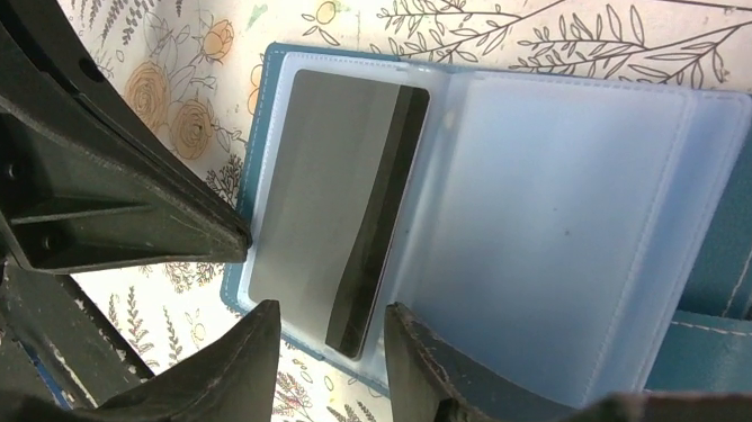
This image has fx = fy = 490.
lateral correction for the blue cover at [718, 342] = Right.
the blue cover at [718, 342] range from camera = 9.7 centimeters.
